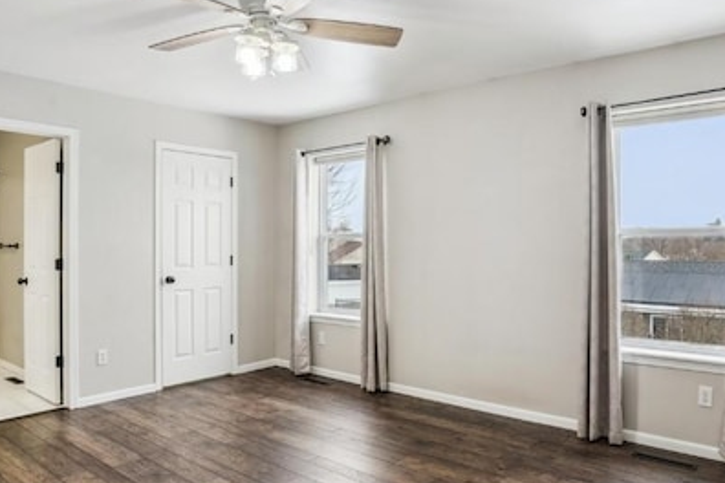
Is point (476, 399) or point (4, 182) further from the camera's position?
point (4, 182)

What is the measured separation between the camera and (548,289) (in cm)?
392

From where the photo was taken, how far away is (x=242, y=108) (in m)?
5.15

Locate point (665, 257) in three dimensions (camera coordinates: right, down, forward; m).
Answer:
(1.95, 0.10, 3.52)

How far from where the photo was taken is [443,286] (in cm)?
454

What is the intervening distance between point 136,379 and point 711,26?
4903 millimetres

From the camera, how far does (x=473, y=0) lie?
2.84m

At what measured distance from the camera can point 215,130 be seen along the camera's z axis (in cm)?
540

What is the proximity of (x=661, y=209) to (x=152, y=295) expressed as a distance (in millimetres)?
4076

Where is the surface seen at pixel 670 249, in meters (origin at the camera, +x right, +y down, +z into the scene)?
(1.97, 0.05, 3.50)

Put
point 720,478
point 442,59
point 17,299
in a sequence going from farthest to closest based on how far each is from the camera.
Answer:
point 17,299 → point 442,59 → point 720,478

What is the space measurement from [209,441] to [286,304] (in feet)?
7.59

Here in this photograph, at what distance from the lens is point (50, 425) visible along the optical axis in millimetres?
4016

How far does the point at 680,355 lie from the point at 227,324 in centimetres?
394

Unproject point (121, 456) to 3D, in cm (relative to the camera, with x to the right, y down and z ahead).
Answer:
(-147, 131, 341)

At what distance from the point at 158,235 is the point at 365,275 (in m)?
1.86

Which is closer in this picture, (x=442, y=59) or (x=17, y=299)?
(x=442, y=59)

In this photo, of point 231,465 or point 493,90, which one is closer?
point 231,465

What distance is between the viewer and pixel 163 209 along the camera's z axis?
5.02m

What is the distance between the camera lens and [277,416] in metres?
4.19

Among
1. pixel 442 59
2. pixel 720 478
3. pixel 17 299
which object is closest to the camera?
pixel 720 478

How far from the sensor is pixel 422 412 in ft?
14.0

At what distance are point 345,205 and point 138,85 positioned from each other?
2123mm
